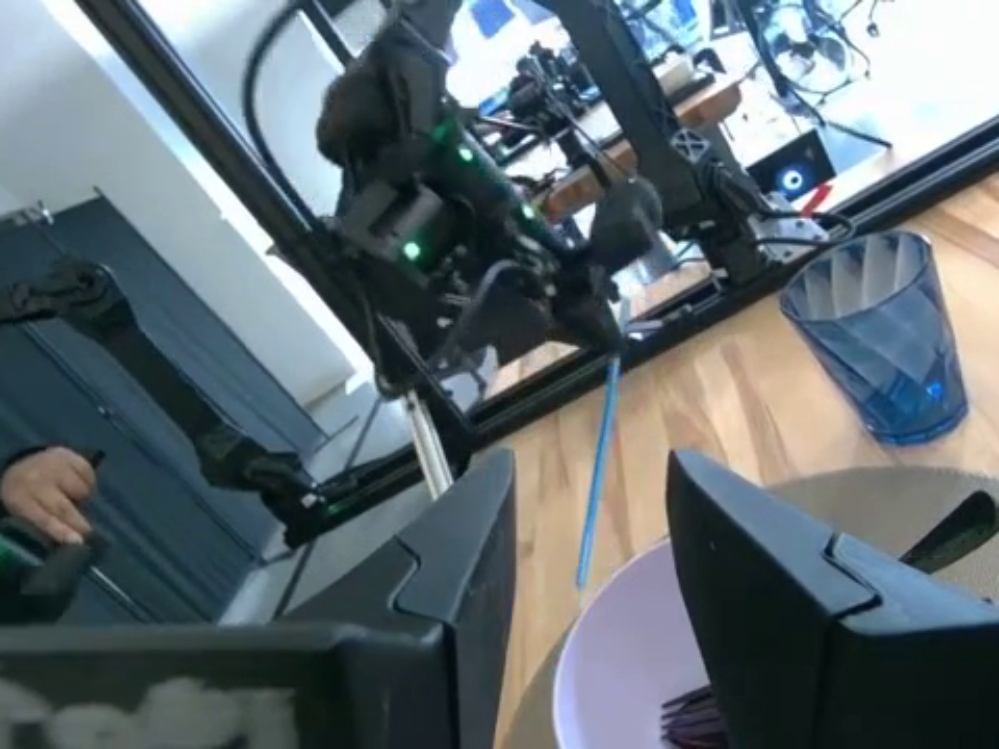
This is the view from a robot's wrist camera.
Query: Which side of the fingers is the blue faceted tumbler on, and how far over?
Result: Close to 18.0 cm right.
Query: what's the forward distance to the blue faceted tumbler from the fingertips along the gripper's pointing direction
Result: 26.5 cm forward.
